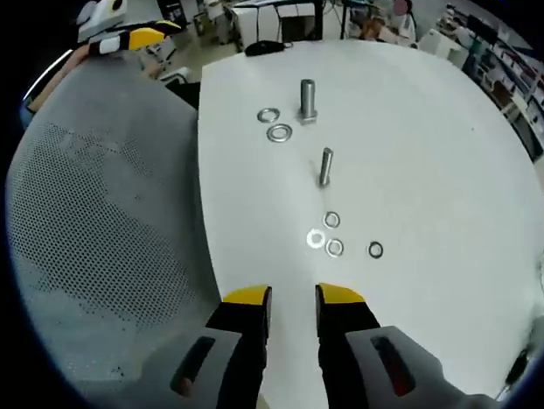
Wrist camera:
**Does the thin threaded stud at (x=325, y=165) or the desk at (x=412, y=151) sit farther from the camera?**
the desk

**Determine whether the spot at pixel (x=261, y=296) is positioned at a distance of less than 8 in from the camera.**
yes

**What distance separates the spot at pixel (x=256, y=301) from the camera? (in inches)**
about 3.3 in

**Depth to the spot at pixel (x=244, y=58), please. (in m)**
about 0.400 m

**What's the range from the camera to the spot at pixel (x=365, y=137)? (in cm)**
about 23.5 cm

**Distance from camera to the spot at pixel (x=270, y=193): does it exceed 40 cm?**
no

